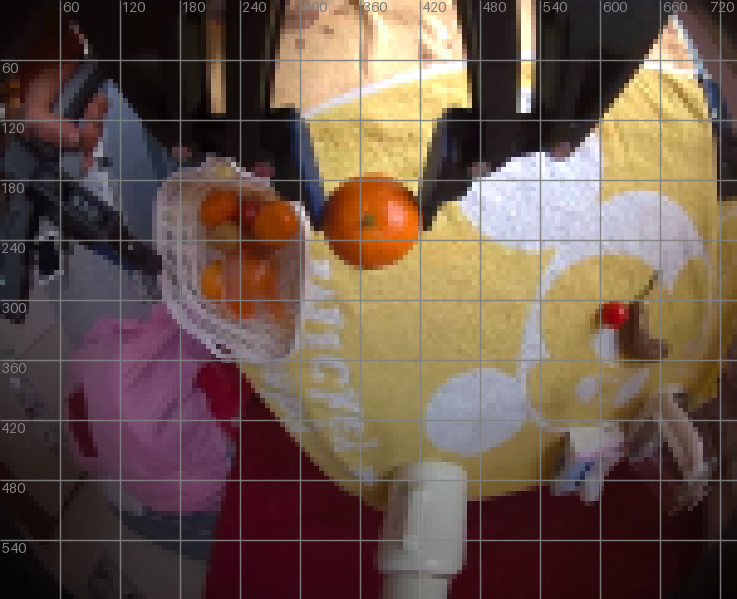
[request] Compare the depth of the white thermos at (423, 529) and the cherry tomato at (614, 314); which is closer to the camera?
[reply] cherry tomato
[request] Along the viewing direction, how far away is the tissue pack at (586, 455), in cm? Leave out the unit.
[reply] 25.7
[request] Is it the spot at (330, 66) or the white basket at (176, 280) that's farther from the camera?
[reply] white basket at (176, 280)
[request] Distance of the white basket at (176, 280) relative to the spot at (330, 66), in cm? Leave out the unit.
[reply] 25.8
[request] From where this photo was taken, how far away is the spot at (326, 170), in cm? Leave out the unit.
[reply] 22.9
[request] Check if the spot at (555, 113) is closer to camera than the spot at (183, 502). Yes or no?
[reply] Yes.
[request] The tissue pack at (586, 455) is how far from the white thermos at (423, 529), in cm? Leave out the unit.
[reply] 24.2
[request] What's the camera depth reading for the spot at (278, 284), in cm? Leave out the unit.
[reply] 26.3
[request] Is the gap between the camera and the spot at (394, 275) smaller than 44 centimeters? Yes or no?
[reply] Yes.
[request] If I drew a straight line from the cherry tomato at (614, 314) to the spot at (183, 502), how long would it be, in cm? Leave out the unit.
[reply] 165.5
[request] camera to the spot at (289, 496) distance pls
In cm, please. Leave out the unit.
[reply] 78.3
